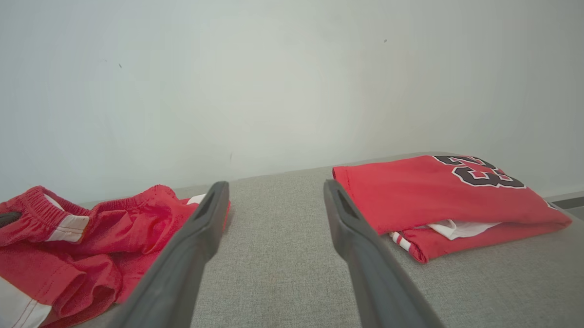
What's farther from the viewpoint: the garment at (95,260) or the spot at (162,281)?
The garment at (95,260)
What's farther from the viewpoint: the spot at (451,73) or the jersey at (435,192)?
The spot at (451,73)
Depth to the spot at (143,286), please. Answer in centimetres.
5.8 centimetres
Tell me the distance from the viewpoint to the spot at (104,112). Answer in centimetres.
54.5 centimetres
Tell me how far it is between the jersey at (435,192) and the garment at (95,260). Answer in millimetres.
364 millimetres
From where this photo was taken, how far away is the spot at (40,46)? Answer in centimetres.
49.3 centimetres
